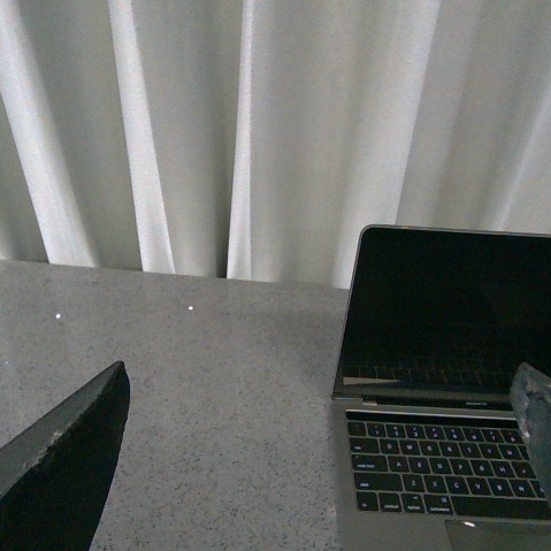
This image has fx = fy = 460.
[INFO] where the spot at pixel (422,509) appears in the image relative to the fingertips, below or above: below
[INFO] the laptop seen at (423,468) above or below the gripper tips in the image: below
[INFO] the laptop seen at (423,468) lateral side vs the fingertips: right
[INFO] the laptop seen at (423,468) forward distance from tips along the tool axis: 0.193 m
